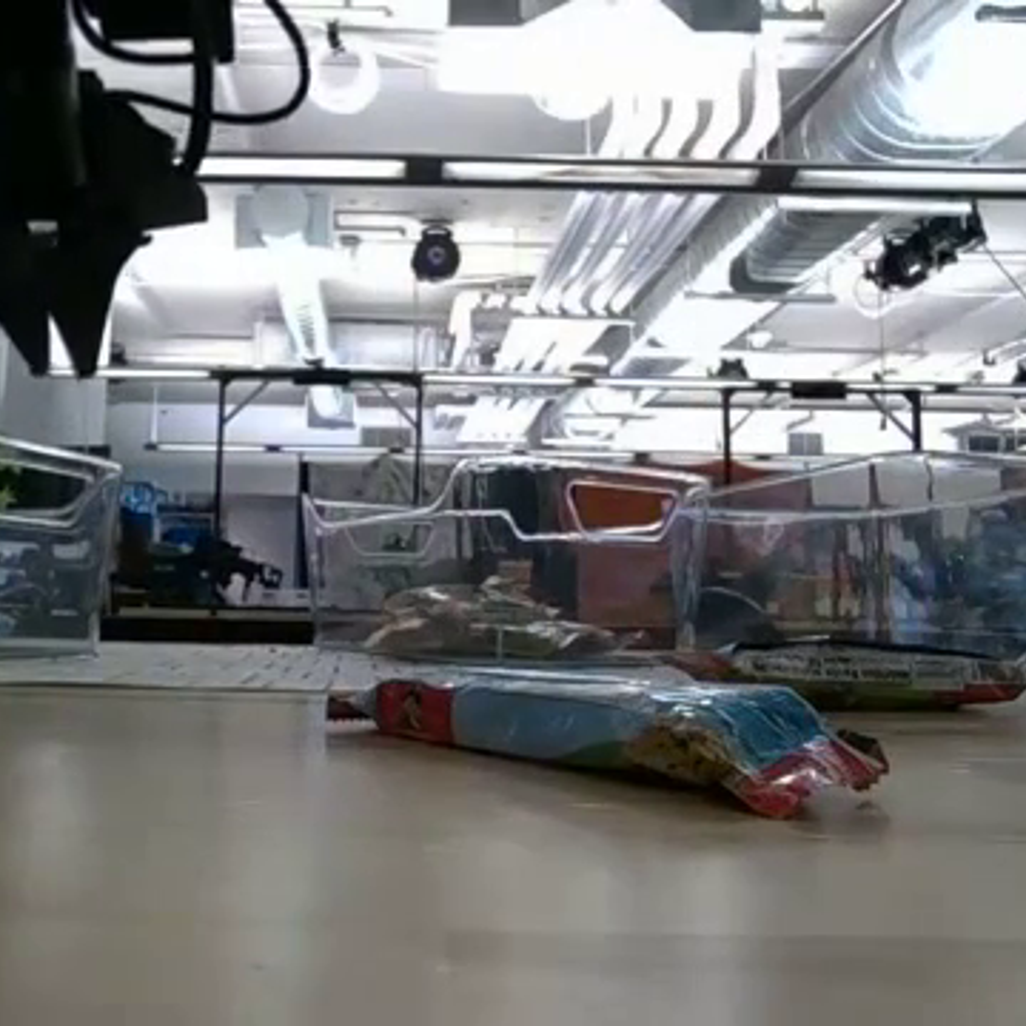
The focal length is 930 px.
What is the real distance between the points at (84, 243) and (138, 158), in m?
0.080
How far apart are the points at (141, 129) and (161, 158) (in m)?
0.019
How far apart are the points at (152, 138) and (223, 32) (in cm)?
7.1
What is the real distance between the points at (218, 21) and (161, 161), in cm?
8.6
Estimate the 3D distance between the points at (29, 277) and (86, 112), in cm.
9.1
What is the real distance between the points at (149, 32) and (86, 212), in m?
0.101
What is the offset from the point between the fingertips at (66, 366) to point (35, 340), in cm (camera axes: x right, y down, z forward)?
-1.7, -1.4, 0.0
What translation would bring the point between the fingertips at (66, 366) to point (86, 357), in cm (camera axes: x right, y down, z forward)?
1.6, -0.2, -1.7
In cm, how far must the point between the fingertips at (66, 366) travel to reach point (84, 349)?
2.7
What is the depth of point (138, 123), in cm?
47.8
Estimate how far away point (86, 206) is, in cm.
40.3
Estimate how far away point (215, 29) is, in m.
0.438
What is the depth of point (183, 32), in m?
0.438
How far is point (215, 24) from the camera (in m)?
0.433
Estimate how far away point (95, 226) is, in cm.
40.4
